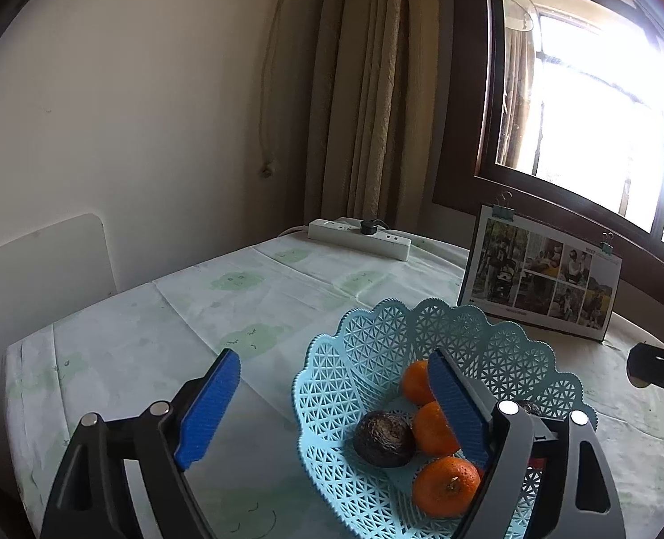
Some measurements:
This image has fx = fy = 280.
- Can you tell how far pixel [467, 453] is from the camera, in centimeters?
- About 6 cm.
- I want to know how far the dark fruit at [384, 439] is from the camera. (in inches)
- About 5 in.
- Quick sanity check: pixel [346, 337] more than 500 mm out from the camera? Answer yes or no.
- No.
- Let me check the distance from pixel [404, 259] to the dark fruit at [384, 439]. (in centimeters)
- About 36 cm.
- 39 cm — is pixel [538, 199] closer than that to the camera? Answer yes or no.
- No.
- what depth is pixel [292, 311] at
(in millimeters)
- About 292 mm.
